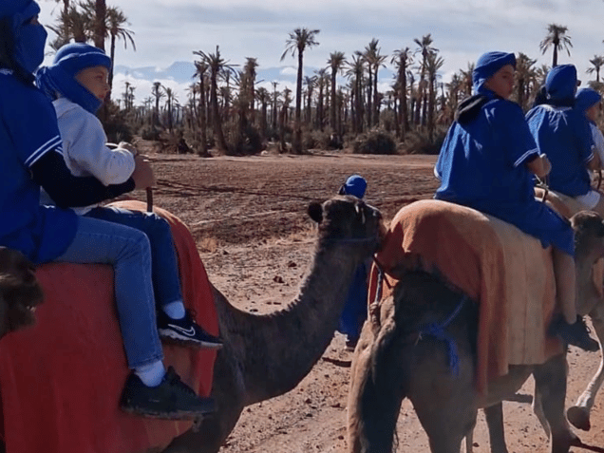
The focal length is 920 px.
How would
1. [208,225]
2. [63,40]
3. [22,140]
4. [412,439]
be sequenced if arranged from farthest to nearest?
[63,40] > [208,225] > [412,439] > [22,140]

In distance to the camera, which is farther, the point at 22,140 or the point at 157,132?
the point at 157,132

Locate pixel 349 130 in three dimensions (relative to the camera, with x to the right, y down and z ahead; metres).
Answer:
(4.09, -8.18, 78.18)

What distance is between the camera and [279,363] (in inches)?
192

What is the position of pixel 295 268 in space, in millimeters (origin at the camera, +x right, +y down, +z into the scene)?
(-86, 579, 12677)

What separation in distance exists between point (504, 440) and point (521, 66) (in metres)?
60.0

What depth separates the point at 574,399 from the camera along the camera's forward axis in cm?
830

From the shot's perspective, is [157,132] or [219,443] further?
[157,132]

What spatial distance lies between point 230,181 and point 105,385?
24046 millimetres

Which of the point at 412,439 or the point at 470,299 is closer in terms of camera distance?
the point at 470,299

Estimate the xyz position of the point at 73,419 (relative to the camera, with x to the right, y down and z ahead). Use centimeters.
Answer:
(-90, 76, 359)

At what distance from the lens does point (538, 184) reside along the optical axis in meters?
7.48

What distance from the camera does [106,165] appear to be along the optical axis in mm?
3753

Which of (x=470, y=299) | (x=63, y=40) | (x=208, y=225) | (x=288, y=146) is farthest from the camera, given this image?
(x=288, y=146)

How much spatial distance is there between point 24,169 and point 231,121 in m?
53.4

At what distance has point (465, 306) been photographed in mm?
5328

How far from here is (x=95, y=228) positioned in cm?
375

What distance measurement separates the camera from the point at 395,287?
533 cm

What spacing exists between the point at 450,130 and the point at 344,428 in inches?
104

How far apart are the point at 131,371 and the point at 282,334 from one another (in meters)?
1.24

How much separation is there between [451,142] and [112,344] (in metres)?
2.84

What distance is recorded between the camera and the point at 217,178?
29227 millimetres

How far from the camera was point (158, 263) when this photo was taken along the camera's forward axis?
4.08 meters
